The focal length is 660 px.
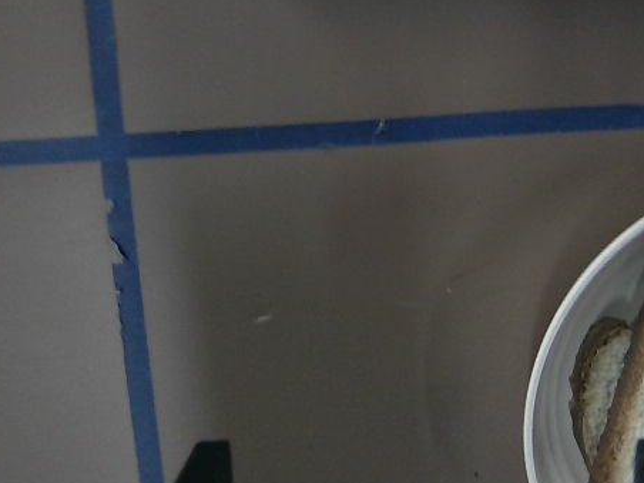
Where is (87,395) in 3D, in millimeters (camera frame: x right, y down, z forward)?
(-94, 62, 276)

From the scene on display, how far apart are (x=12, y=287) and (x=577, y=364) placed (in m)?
0.224

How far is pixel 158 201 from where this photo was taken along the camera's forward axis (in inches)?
10.14

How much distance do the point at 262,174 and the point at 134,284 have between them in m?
0.066

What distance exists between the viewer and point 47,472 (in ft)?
0.931

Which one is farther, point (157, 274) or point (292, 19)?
point (157, 274)

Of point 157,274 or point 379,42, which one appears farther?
point 157,274

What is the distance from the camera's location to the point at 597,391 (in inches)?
10.08

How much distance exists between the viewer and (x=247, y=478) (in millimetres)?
284

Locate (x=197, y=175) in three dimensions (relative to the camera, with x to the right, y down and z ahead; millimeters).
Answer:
(-47, -25, 255)

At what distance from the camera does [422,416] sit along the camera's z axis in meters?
0.277

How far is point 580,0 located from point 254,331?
0.588 feet

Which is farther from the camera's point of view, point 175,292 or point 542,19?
point 175,292

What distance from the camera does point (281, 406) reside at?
0.906 feet

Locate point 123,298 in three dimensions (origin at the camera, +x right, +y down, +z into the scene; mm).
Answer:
(-77, 22, 267)

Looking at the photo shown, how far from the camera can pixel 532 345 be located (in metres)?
0.270

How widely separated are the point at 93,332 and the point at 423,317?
131mm

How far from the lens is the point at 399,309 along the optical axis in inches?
10.49

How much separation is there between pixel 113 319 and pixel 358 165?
0.374 ft

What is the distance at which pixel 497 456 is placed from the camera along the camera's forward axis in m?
0.281

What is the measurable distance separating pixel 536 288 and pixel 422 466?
0.090 metres
